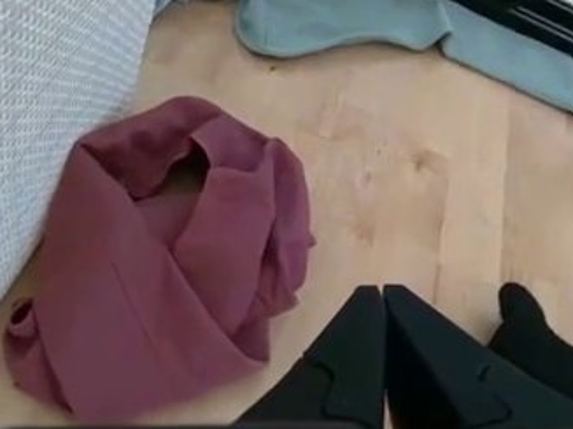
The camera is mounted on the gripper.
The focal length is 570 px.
**Question:** Does the photo show a maroon cloth?
**Answer:** Yes

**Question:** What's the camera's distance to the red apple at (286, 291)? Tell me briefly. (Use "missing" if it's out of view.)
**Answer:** missing

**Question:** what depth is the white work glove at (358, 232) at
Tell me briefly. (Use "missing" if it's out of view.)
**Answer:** missing

